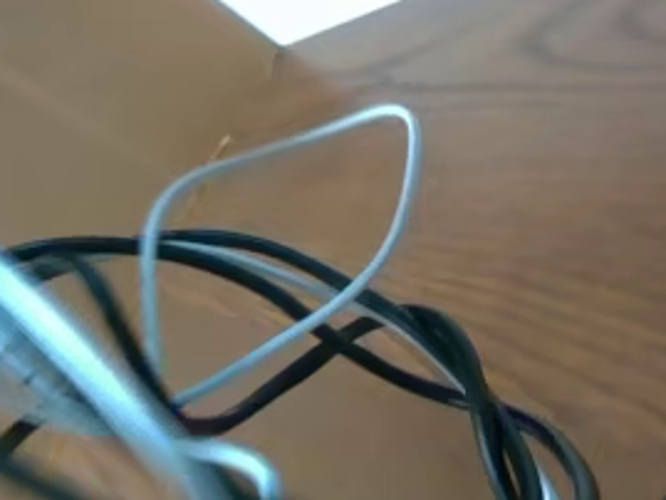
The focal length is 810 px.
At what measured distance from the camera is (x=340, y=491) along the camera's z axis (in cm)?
47.8

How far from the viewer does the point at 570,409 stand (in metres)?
0.374

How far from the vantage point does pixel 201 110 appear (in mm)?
988

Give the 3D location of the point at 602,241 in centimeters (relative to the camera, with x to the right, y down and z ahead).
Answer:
(13.7, -0.5, 41.1)

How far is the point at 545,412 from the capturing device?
1.265 feet

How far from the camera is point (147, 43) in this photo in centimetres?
94.8

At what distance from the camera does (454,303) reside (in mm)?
483

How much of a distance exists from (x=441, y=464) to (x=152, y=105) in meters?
0.665

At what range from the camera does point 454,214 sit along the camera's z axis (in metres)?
0.530

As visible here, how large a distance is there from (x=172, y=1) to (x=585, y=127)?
635 mm

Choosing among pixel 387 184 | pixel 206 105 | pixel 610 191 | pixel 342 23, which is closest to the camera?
pixel 610 191

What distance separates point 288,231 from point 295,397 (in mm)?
186

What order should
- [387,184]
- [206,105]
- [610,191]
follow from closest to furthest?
1. [610,191]
2. [387,184]
3. [206,105]

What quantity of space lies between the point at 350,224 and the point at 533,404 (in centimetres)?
26.5

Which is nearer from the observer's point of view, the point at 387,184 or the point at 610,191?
the point at 610,191

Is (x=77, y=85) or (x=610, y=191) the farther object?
(x=77, y=85)

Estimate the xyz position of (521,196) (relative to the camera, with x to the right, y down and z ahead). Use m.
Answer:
(0.112, -0.032, 0.482)

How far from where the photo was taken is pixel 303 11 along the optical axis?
908mm

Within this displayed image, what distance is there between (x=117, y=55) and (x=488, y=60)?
0.509 metres

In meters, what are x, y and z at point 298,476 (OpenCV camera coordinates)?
(-0.023, 0.146, 0.520)

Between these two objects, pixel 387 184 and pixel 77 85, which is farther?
pixel 77 85

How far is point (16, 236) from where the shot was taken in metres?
0.900

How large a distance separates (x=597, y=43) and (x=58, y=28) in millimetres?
634
